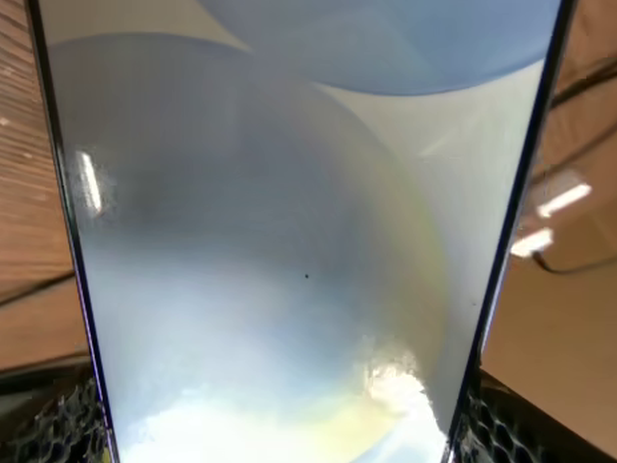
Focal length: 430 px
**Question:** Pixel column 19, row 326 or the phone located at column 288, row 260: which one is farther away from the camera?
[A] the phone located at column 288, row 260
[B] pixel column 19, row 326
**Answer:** [B] pixel column 19, row 326

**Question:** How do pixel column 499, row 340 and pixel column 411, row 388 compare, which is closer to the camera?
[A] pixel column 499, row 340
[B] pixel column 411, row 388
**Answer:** [B] pixel column 411, row 388

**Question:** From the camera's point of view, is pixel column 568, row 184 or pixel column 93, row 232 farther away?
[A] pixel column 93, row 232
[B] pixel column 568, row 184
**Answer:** [B] pixel column 568, row 184

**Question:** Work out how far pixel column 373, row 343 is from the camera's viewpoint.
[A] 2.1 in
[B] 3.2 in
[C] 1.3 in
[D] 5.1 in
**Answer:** [B] 3.2 in

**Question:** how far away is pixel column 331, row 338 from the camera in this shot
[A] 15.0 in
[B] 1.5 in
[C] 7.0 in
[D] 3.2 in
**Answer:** [D] 3.2 in

